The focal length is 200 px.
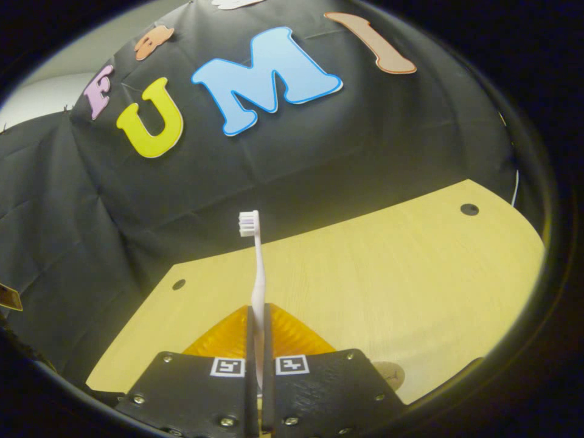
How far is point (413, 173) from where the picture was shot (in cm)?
43.7

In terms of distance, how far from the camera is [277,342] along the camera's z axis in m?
0.086

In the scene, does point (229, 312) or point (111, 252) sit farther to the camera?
point (111, 252)

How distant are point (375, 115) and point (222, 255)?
24.68 inches

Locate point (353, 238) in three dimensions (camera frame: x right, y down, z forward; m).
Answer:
(0.144, 0.051, 0.440)

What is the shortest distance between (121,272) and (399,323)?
1.022 metres

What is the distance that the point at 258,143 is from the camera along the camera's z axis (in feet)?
1.519

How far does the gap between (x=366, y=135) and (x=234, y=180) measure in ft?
1.253

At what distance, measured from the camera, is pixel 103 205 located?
591 mm

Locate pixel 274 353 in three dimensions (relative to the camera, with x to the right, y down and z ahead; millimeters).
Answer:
(-5, 76, 76)

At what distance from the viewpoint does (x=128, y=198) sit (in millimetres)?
587

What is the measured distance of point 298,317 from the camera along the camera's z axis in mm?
284

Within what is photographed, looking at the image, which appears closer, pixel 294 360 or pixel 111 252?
pixel 294 360

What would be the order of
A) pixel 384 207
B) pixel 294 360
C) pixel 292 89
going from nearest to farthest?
1. pixel 294 360
2. pixel 292 89
3. pixel 384 207

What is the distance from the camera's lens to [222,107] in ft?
1.368

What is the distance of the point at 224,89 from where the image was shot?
15.22 inches

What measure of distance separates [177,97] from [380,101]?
558 millimetres

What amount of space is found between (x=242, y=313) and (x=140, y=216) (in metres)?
0.772

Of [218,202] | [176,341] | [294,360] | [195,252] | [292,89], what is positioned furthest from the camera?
[195,252]

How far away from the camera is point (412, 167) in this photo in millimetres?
428

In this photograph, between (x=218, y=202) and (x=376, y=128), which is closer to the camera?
(x=376, y=128)

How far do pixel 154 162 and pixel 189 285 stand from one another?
1.554 feet

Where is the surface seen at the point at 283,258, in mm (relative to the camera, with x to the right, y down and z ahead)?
(-20, 107, 463)
